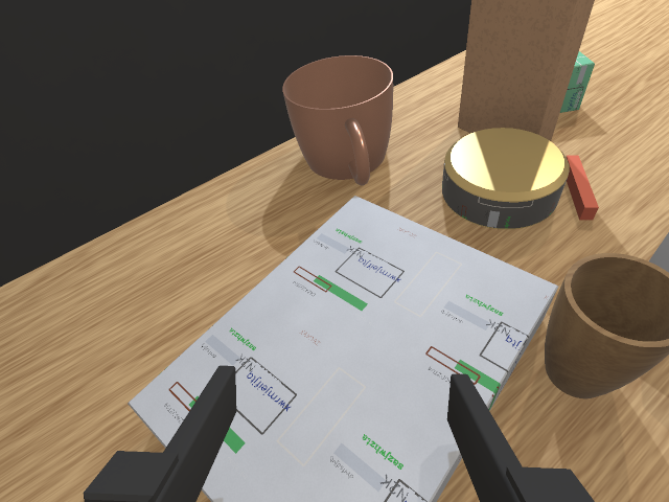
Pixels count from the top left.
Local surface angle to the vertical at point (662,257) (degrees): 0
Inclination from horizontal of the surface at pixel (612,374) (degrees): 85
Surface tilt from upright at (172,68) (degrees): 0
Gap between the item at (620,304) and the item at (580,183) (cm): 10.1
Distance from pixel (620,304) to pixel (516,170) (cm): 11.8
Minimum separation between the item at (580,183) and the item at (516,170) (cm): 1.0
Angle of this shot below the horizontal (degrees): 48
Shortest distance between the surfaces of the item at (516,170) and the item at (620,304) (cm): 8.3
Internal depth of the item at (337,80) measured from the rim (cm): 6.4
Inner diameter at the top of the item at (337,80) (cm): 8.6
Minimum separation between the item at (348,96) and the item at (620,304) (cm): 15.2
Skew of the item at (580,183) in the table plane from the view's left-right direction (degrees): 81
